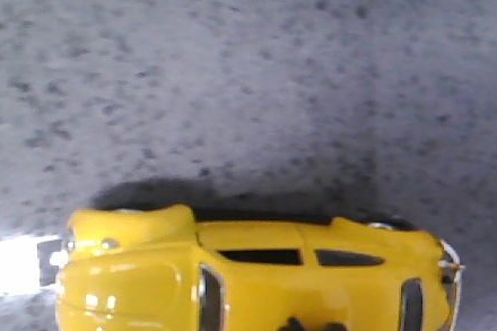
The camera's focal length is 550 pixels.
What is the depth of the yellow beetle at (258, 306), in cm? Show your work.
Real size: about 9.6 cm
Edges: (58, 294), (455, 318)
Size in the image = sqrt((455 - 58)^2 + (318 - 294)^2) = 398 px
Distance = focal length * real size / size in the image = 550 * 9.6 / 398 = 13.3 cm
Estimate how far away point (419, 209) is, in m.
0.17
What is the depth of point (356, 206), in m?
0.17
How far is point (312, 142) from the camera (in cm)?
16.0
